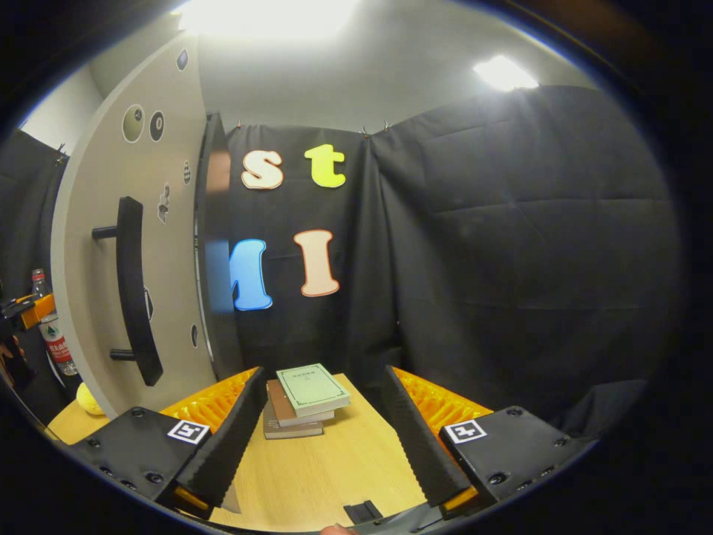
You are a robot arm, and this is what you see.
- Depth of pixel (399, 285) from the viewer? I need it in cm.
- 95.2 cm from the camera.
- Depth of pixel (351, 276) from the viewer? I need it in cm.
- 100.9 cm from the camera.
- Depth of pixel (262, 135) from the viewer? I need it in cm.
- 90.3 cm from the camera.
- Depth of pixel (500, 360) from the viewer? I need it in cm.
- 63.3 cm from the camera.
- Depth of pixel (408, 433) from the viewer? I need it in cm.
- 8.6 cm from the camera.
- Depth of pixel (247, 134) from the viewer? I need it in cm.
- 87.3 cm from the camera.
